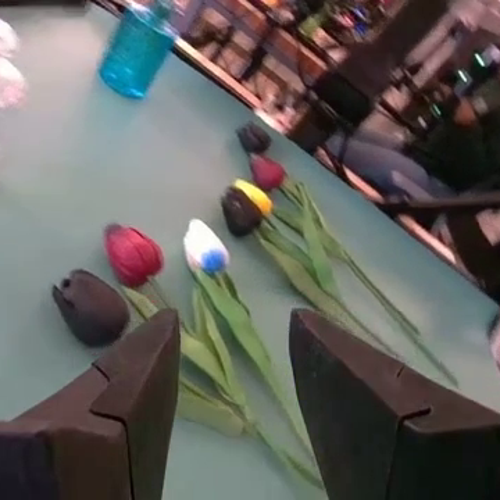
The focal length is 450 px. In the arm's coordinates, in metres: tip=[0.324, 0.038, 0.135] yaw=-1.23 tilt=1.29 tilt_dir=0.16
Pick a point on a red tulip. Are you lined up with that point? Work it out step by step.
Red tulip: pixel (132, 250)
Going straight down, the gripper lands: below the picture
Error right in the picture ~ 0.006 m
Error up in the picture ~ 0.159 m
Picture right, in the arm's axes = (cos(yaw), sin(yaw)) = (cos(-1.23), sin(-1.23)) = (0.334, -0.942)
Picture up, in the arm's axes = (-sin(yaw), cos(yaw)) = (0.942, 0.334)
Move = error right * picture right + error up * picture up = 0.006 * (0.334, -0.942) + 0.159 * (0.942, 0.334) = (0.152, 0.047) m
New position = tip + move = (0.324, 0.038) + (0.152, 0.047) = (0.476, 0.085) m
Distance to move = sqrt(0.152**2 + 0.047**2) = 0.159 m
Lined up (within 0.02 m)? 0.159 >= 0.02, so no
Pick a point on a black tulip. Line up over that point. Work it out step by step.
Black tulip: pixel (92, 306)
Going straight down, the gripper lands: below the picture
Error right in the picture ~ -0.011 m
Error up in the picture ~ 0.100 m
Picture right, in the arm's axes = (cos(yaw), sin(yaw)) = (cos(-1.23), sin(-1.23)) = (0.334, -0.942)
Picture up, in the arm's axes = (-sin(yaw), cos(yaw)) = (0.942, 0.334)
Move = error right * picture right + error up * picture up = -0.011 * (0.334, -0.942) + 0.100 * (0.942, 0.334) = (0.091, 0.044) m
New position = tip + move = (0.324, 0.038) + (0.091, 0.044) = (0.415, 0.082) m
Distance to move = sqrt(0.091**2 + 0.044**2) = 0.101 m
Already lined up (within 0.02 m)? 0.101 >= 0.02, so no
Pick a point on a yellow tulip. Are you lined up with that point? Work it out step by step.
Yellow tulip: pixel (253, 192)
Going straight down, the gripper lands: below the picture
Error right in the picture ~ 0.113 m
Error up in the picture ~ 0.311 m
Picture right, in the arm's axes = (cos(yaw), sin(yaw)) = (cos(-1.23), sin(-1.23)) = (0.334, -0.942)
Picture up, in the arm's axes = (-sin(yaw), cos(yaw)) = (0.942, 0.334)
Move = error right * picture right + error up * picture up = 0.113 * (0.334, -0.942) + 0.311 * (0.942, 0.334) = (0.331, -0.003) m
New position = tip + move = (0.324, 0.038) + (0.331, -0.003) = (0.655, 0.035) m
Distance to move = sqrt(0.331**2 + (-0.003)**2) = 0.331 m
Lined up (within 0.02 m)? 0.331 >= 0.02, so no
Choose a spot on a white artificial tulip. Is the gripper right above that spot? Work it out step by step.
White artificial tulip: pixel (206, 252)
Going straight down, the gripper lands: below the picture
Error right in the picture ~ 0.064 m
Error up in the picture ~ 0.196 m
Picture right, in the arm's axes = (cos(yaw), sin(yaw)) = (cos(-1.23), sin(-1.23)) = (0.334, -0.942)
Picture up, in the arm's axes = (-sin(yaw), cos(yaw)) = (0.942, 0.334)
Move = error right * picture right + error up * picture up = 0.064 * (0.334, -0.942) + 0.196 * (0.942, 0.334) = (0.206, 0.005) m
New position = tip + move = (0.324, 0.038) + (0.206, 0.005) = (0.530, 0.043) m
Distance to move = sqrt(0.206**2 + 0.005**2) = 0.206 m
Lined up (within 0.02 m)? 0.206 >= 0.02, so no
